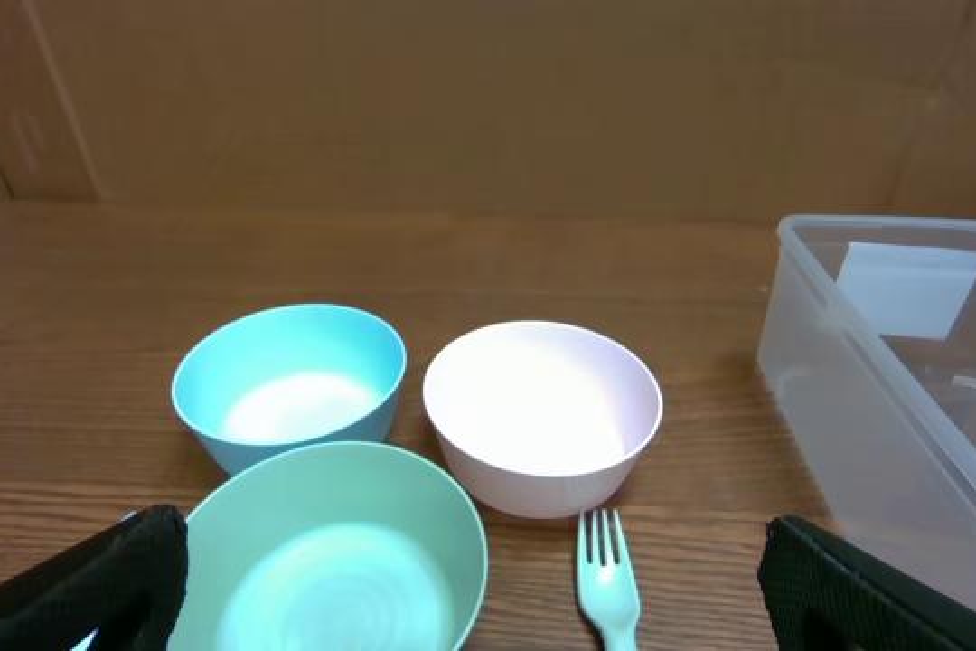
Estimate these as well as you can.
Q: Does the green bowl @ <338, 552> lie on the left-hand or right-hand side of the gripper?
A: left
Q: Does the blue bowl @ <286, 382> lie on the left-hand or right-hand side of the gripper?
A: left
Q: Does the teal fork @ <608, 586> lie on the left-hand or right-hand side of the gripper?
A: right
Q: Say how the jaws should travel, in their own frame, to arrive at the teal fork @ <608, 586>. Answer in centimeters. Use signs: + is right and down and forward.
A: (5.5, 13.4, 10.2)
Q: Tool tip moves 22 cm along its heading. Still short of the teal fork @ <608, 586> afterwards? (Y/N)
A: N
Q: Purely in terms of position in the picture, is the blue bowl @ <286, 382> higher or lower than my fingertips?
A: higher
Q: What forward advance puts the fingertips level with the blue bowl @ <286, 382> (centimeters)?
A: 23.7
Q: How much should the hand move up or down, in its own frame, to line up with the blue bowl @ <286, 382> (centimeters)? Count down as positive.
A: 11.6
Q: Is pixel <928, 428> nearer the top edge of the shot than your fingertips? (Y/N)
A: Y
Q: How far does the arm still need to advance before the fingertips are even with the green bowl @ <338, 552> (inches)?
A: 4.8
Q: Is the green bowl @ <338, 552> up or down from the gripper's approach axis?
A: down
